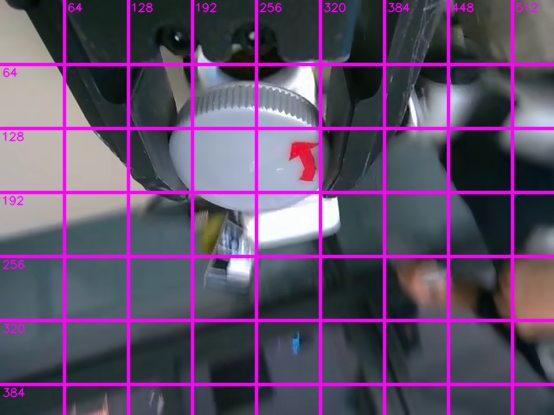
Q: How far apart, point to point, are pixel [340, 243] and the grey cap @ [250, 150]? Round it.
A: Approximately 1.16 m.
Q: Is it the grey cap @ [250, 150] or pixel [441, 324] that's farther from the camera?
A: Pixel [441, 324].
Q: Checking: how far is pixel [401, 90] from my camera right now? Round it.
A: Approximately 0.08 m.
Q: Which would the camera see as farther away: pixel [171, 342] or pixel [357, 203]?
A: Pixel [357, 203].
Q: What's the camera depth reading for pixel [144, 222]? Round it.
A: Approximately 1.28 m.
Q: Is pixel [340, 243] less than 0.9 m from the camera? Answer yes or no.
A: No.
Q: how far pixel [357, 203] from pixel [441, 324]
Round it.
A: Approximately 0.50 m.
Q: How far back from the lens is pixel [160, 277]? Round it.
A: Approximately 1.20 m.
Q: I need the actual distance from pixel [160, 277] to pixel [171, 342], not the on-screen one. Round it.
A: Approximately 0.26 m.
